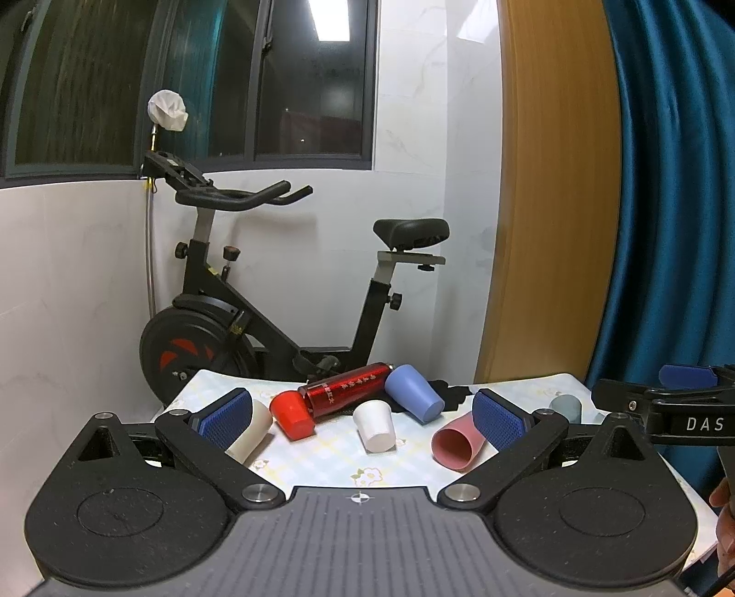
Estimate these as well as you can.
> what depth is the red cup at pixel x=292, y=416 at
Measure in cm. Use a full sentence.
In this image, the depth of the red cup at pixel x=292, y=416 is roughly 49.9 cm.
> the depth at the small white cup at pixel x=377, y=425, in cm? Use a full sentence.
Along the camera's viewing axis, the small white cup at pixel x=377, y=425 is 48.3 cm out.
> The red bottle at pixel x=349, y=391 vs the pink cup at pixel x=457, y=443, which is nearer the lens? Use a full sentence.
Between the red bottle at pixel x=349, y=391 and the pink cup at pixel x=457, y=443, the one that comes first in depth is the pink cup.
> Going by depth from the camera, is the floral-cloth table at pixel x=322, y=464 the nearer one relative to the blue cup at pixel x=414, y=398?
Yes
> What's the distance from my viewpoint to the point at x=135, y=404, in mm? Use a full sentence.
The camera is separated from the point at x=135, y=404 by 1042 mm.
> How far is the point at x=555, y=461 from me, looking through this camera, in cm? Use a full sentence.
The camera sees the point at x=555, y=461 at a depth of 8.3 cm.
